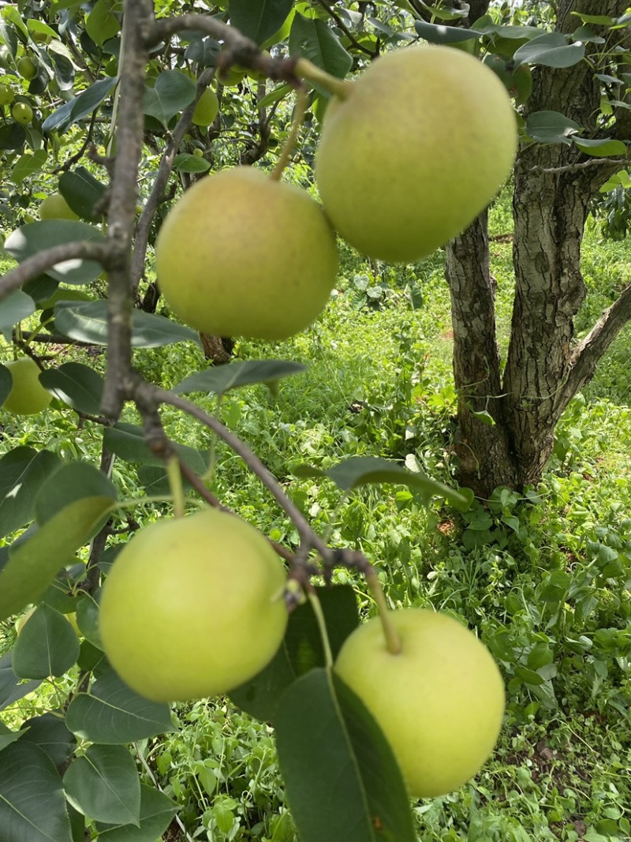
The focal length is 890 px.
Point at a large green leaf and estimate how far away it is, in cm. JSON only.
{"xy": [386, 473], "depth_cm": 34.5}
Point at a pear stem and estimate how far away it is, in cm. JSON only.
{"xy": [291, 135], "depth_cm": 33.5}
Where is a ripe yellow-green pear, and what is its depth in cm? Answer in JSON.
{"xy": [415, 151], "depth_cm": 31.1}
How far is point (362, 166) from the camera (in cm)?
31.7
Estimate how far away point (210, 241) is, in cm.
33.0
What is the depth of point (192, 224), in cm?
33.5
